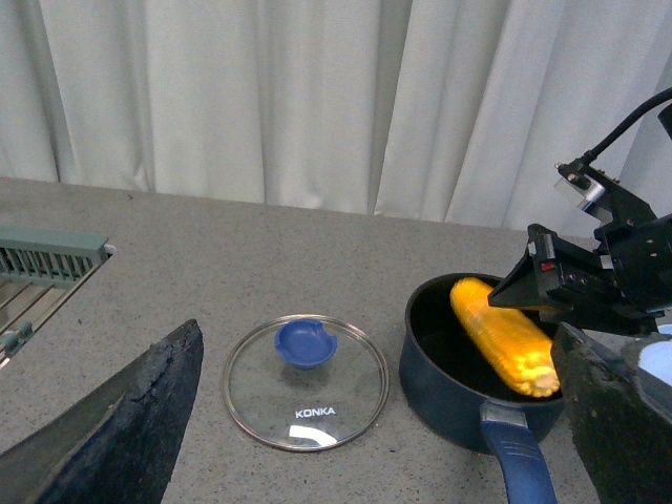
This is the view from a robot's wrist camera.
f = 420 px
The gripper needs to line up with the lid at pixel (307, 378); what side-to-side move does that take? Answer in mm. A rough figure will do. Use a full sentence.
Answer: Relative to the jaws, the side-to-side position of the lid at pixel (307, 378) is 38 mm to the left.
Going by the picture from the wrist, should the gripper shift up or shift down to point at the pot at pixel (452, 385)? Use a full sentence.
Answer: For pointing at the pot, the required shift in the wrist image is down.
what's the forward distance to the lid at pixel (307, 378) from the fingertips along the tool axis
Answer in mm. A rough figure will do. Use a full sentence.
Answer: To be level with the lid at pixel (307, 378), the gripper must still advance 228 mm.
Should the hand be moved left or right to match up with the cob? Use a full sentence.
Answer: To reach the cob, the hand has to go right.
